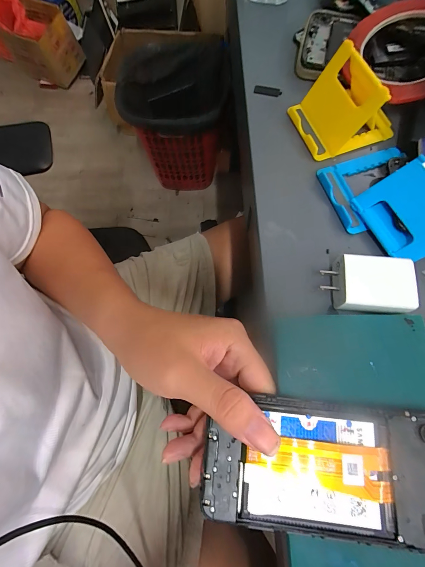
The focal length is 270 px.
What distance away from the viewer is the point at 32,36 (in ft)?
3.683

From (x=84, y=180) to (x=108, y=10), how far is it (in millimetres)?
737

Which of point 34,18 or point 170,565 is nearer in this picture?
point 170,565

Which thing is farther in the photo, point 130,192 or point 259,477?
point 130,192

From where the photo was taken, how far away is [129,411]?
1.195 feet

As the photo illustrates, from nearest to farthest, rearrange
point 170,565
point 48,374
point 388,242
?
point 388,242 < point 48,374 < point 170,565

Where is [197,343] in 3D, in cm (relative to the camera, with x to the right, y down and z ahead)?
(-1.0, 4.0, 18.0)

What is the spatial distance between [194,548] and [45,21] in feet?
5.903

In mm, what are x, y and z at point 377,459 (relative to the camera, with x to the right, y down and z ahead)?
(100, 106, 162)

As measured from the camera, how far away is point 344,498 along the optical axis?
0.157 metres

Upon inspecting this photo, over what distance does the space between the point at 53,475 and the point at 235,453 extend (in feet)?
0.742

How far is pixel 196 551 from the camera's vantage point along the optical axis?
352 mm

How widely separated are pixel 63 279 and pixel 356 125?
0.312 meters

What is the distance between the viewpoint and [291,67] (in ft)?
0.941

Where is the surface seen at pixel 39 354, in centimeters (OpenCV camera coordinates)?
(-16.6, 6.8, 25.8)

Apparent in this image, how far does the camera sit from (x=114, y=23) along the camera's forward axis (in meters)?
1.152

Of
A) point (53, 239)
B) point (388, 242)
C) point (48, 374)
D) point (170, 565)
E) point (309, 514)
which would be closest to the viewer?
point (309, 514)

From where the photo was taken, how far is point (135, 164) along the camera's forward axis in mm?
1198

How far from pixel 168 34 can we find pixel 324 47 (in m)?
1.043

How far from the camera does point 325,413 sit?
172 mm

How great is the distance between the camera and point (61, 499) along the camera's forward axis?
10.55 inches

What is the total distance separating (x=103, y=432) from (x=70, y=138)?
1.254m

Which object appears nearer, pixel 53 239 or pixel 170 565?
pixel 53 239
